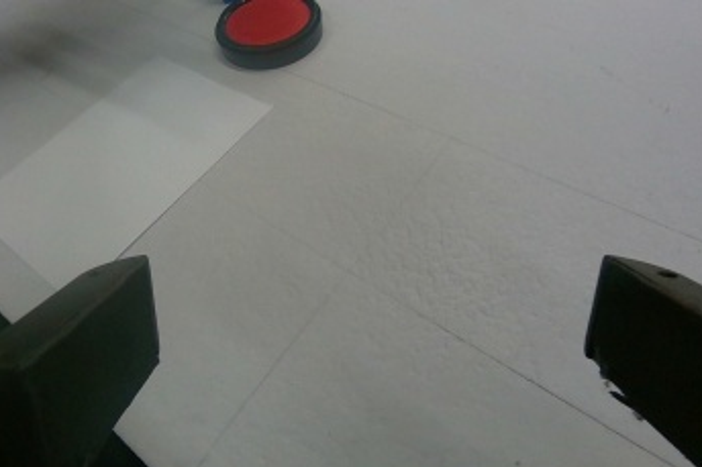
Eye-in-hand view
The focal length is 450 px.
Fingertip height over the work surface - 73 millimetres
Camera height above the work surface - 174 millimetres
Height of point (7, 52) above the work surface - 0 millimetres
